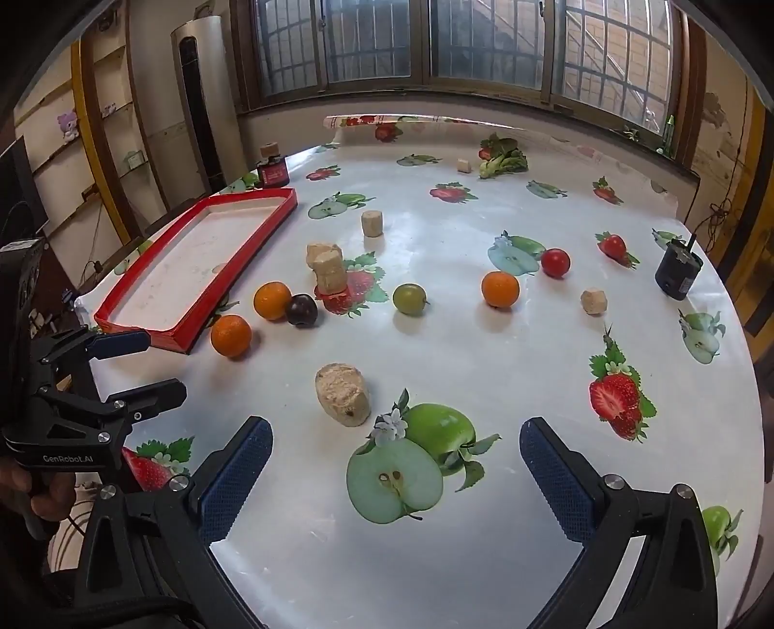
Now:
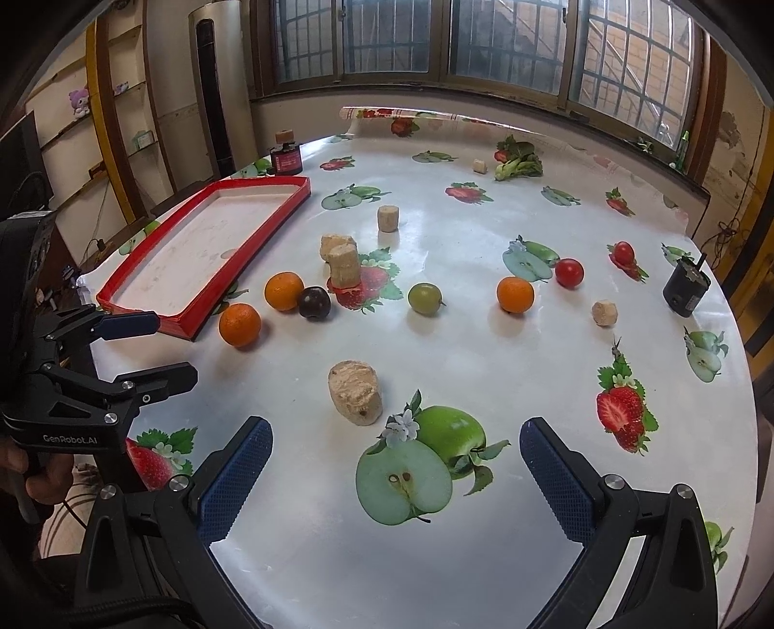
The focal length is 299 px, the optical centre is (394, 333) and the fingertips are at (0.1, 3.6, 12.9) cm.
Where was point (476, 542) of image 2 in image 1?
[470, 538]
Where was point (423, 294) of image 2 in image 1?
[407, 294]
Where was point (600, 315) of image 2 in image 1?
[589, 303]
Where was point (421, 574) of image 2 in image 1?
[416, 572]
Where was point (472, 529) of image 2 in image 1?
[465, 525]
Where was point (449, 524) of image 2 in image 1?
[441, 521]
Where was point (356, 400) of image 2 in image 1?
[342, 401]
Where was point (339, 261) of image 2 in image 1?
[324, 267]
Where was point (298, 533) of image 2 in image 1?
[293, 534]
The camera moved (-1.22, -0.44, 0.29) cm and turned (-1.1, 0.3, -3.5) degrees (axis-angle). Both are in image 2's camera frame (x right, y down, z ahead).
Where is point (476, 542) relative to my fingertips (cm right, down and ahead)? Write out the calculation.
Same point in image 1: (470, 538)
Lens distortion: too large to triangulate
Depth by eye: about 14.0 cm
Right of the camera: about 4.8 cm
Down from the camera: about 12.4 cm
Offset = (right, down, depth) - fingertips = (4.8, 12.4, 14.0) - (0.1, 3.6, 12.9) = (4.7, 8.8, 1.1) cm
If I closed now, would that point be between the fingertips? no
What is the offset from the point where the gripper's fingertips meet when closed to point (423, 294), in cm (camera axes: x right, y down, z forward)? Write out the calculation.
Same point in image 1: (407, 294)
Lens distortion: small
Corrected for the turn = (407, 294) rotated by (1.1, -0.3, 3.5) degrees = (408, 289)
Parallax in x = 408 - 423 = -15 px
Pixels from centre = 408 - 394 = 14 px
Depth = (focal length * move right - pixels from centre * move ahead) / parallax = (299 * (-1.22) - 14 * 0.29) / (-15) = (-364.78 - 4.06) / (-15) = -368.84 / (-15) = 24.6 cm
Right of the camera = (x - centre x) * depth / focal length = (423 - 394) * 24.6 / 299 = 2.4 cm
Down from the camera = (y - centre y) * depth / focal length = (294 - 333) * 24.6 / 299 = -3.2 cm
Offset = (right, down, depth) - fingertips = (2.4, -3.2, 24.6) - (0.1, 3.6, 12.9) = (2.3, -6.8, 11.7) cm
If I closed now, would that point be between the fingertips? no
